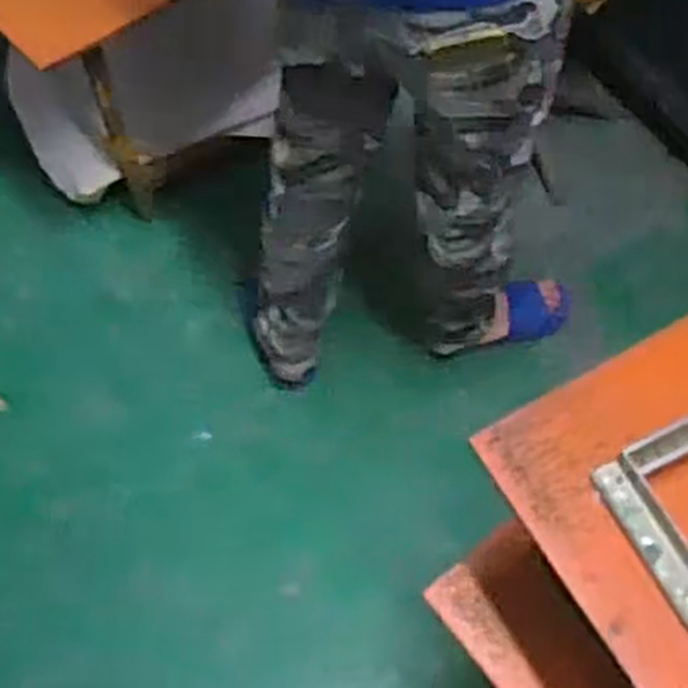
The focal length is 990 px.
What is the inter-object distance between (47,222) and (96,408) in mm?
385

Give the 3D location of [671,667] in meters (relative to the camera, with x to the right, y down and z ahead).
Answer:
(0.279, 0.271, 0.840)

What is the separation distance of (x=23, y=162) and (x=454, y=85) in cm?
116.8

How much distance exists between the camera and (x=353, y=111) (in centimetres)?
128.1

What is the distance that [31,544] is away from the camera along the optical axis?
1.637m

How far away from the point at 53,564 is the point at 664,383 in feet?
3.426

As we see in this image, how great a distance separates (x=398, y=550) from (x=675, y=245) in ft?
2.836

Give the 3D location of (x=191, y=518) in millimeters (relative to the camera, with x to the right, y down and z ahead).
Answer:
(-235, 271, 1635)

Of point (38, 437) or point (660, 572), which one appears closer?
point (660, 572)

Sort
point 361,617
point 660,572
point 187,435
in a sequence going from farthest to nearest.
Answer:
point 187,435 > point 361,617 > point 660,572

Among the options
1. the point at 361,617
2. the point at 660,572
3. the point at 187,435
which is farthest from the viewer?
the point at 187,435

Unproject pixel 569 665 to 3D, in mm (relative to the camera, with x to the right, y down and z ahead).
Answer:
(243, 338, 1065)

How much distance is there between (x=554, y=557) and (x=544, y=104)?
48.8 centimetres

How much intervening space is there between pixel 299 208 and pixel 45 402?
0.620 metres

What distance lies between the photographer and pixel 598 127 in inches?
71.21

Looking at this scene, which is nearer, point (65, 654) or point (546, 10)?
point (546, 10)

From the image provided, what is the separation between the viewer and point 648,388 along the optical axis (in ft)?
3.191

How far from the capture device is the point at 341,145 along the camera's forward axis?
1317 millimetres

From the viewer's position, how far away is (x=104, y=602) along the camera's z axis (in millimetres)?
1585

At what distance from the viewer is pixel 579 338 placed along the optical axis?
189.0 cm

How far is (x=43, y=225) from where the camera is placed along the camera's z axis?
73.38 inches

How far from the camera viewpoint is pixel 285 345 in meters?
1.564
